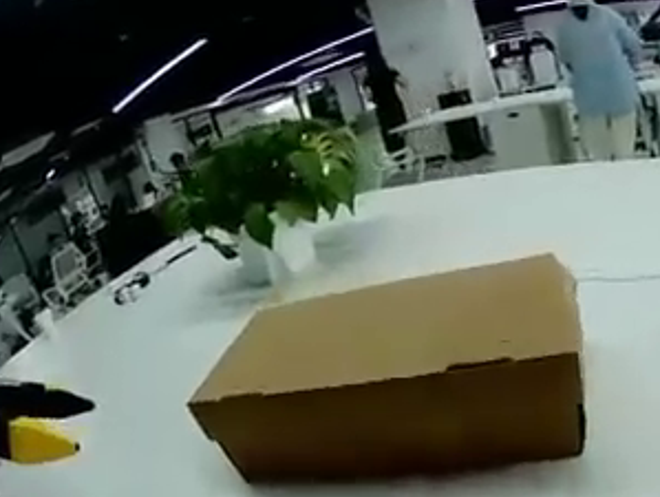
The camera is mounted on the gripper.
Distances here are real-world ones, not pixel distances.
The segment joining the point at [464, 58] and the point at [588, 268] has a length of 5.34 metres.
The camera sees the point at [360, 12] at a depth of 5.70 metres.
The straight-line distance between the point at [360, 12] and the point at [365, 442] is 6.34 metres.
The segment joining the point at [473, 277] and the point at [605, 32] has a length of 2.54 metres.
